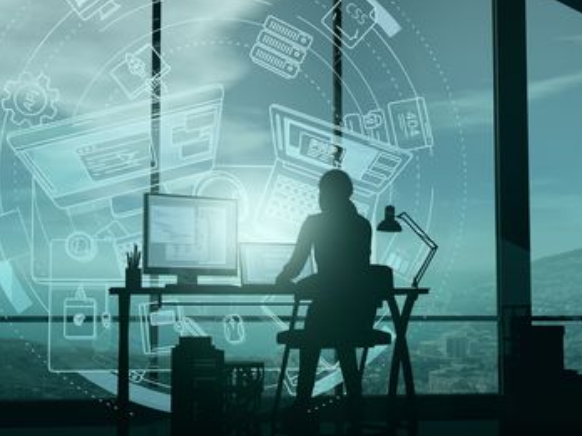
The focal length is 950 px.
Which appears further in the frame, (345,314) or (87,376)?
(87,376)

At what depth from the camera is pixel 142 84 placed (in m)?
6.10

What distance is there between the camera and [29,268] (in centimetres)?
569

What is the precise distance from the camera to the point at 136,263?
4.53 metres

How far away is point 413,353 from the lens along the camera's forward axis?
6.00 meters

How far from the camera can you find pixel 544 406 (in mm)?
5446

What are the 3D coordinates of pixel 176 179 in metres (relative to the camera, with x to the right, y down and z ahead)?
(-0.73, -0.25, 6.05)

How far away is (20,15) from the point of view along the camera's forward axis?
19.7 ft

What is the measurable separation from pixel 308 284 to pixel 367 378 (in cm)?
180

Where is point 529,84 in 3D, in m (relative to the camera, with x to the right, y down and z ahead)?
(1.71, -0.96, 6.80)

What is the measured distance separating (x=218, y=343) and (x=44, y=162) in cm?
154

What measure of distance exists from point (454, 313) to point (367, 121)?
55.5 inches

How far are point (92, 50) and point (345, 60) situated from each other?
1676 millimetres

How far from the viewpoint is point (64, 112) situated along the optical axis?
5.87 m

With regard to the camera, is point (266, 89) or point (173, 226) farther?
point (266, 89)

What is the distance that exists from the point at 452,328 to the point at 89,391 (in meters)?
2.41

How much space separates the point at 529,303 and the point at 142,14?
3.31m

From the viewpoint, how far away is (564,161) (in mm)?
6687

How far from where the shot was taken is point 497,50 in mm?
6756

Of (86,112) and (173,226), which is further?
(86,112)

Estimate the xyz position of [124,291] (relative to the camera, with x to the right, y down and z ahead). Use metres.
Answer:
(-0.75, 0.33, 4.29)
